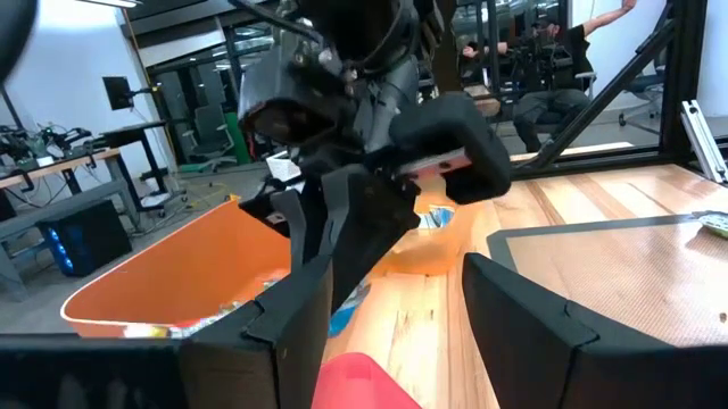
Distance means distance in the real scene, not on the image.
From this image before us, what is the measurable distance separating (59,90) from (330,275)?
4.955 metres

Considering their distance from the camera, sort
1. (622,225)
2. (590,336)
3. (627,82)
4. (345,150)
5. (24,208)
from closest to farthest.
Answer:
(590,336)
(345,150)
(622,225)
(627,82)
(24,208)

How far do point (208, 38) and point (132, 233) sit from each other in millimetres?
2619

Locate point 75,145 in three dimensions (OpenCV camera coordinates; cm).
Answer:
(-241.8, -51.7, 302.2)

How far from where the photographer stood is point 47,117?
362.0cm

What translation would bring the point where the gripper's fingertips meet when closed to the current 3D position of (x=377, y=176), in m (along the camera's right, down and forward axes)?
(-0.005, -0.036, 0.084)

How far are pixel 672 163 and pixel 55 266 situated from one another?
13.296ft

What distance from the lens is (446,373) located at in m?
0.302

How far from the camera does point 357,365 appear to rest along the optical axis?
0.246 m

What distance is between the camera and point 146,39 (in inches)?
176.58

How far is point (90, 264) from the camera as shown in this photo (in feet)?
9.153

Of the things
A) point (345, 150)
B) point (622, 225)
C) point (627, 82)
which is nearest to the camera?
point (345, 150)

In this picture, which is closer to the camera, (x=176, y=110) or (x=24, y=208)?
(x=24, y=208)

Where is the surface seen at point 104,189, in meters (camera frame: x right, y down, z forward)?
(-2.344, -0.170, 3.253)

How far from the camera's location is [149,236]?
125.33 inches

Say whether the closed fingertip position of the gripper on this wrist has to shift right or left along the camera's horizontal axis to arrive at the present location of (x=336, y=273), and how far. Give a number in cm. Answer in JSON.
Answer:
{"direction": "left", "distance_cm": 2.6}

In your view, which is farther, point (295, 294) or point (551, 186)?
point (551, 186)

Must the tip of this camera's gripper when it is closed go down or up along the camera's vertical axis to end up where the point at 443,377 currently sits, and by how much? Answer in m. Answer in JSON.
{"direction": "down", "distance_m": 0.119}

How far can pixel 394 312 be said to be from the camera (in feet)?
1.278

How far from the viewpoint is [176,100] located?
15.370ft

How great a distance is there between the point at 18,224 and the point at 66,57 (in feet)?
7.103

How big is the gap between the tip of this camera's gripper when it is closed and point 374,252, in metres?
0.092

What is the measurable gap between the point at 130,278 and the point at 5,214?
3.453 metres

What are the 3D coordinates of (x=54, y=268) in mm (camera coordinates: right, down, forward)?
(-2609, 505, 3035)

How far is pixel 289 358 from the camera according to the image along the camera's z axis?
0.066 metres

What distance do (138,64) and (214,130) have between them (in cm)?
116.3
